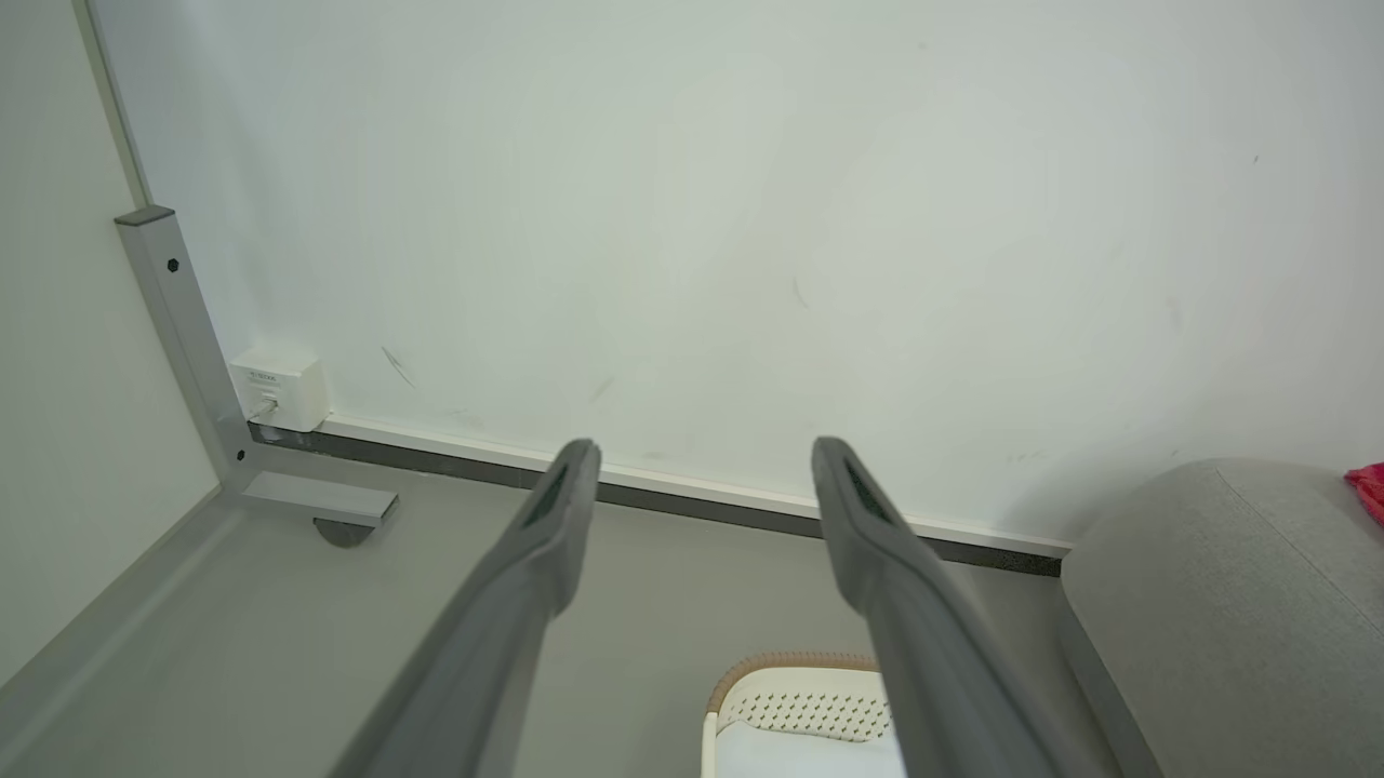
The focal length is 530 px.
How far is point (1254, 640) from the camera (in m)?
0.430
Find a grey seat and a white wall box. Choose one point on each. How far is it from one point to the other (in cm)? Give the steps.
Grey seat: pixel (1221, 593), depth ~ 46.8 cm
White wall box: pixel (279, 387), depth ~ 65.2 cm
Gap across the image ~ 103.5 cm
Depth gap = 65.2 - 46.8 = 18.4 cm
Total distance = sqrt(gap across the image**2 + depth gap**2) = sqrt(103.5**2 + 18.4**2) = 105.1 cm
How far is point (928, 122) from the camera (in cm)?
49.8
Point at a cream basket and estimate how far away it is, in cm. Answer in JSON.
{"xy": [800, 708], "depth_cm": 49.3}
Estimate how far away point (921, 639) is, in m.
0.067
